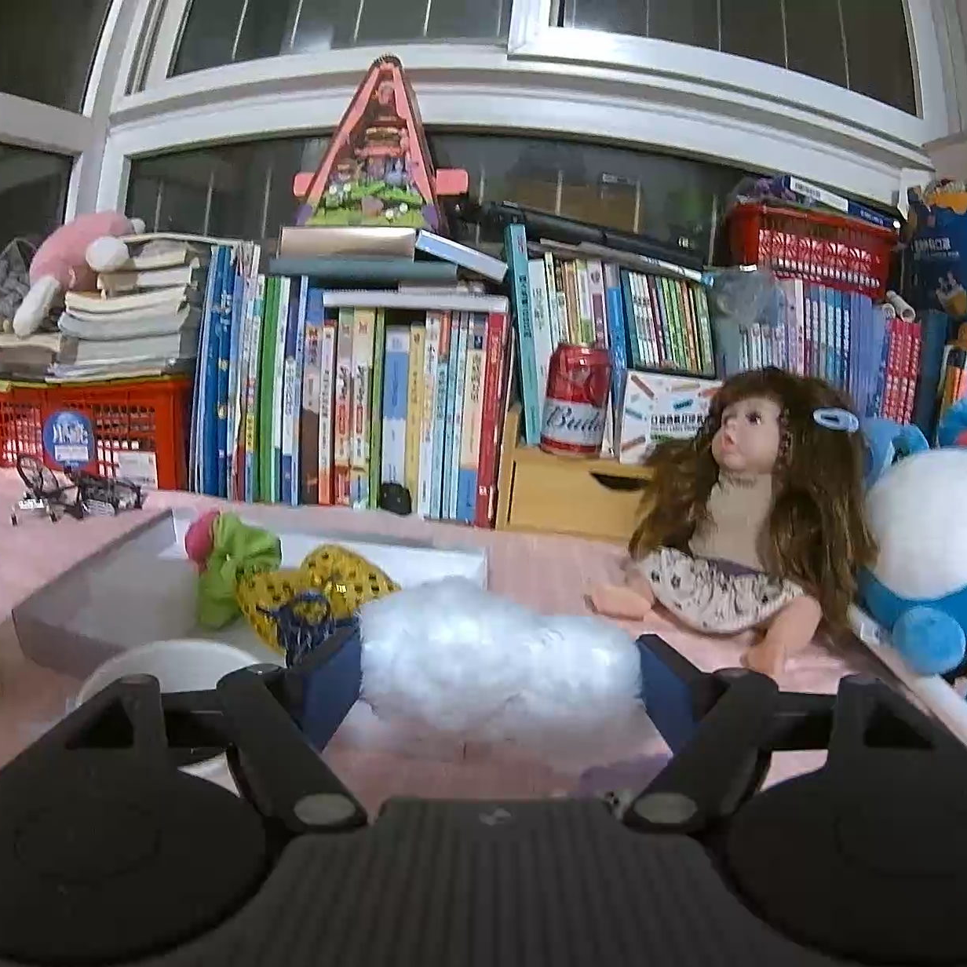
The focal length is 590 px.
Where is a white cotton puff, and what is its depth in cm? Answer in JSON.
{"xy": [454, 660], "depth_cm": 12.6}
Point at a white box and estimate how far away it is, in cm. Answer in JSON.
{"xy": [658, 405], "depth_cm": 58.4}
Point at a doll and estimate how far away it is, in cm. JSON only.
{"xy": [749, 536], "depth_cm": 43.5}
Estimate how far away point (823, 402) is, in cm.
41.6
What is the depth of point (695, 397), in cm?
58.1
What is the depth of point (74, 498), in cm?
54.9
